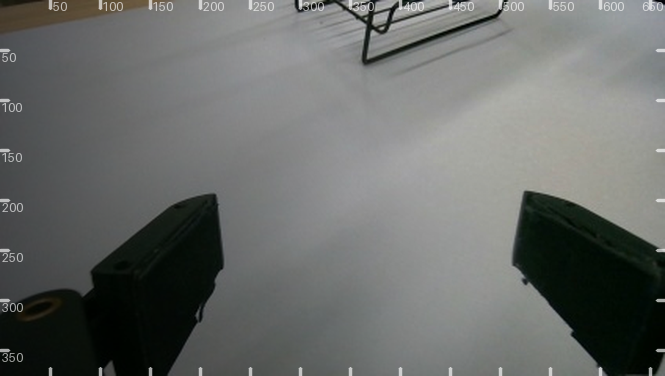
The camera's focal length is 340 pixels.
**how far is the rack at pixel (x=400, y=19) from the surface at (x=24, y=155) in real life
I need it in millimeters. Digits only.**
329

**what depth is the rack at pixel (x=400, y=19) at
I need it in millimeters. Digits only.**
345

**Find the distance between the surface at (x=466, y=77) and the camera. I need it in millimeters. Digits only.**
295

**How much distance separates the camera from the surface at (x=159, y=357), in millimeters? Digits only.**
66

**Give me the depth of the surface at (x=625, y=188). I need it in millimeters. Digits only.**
230

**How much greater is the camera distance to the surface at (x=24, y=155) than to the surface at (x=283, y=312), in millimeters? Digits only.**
43

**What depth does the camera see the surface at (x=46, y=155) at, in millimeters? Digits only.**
207

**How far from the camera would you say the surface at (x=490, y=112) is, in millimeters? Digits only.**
269

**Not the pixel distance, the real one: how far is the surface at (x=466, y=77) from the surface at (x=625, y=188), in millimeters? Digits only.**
143

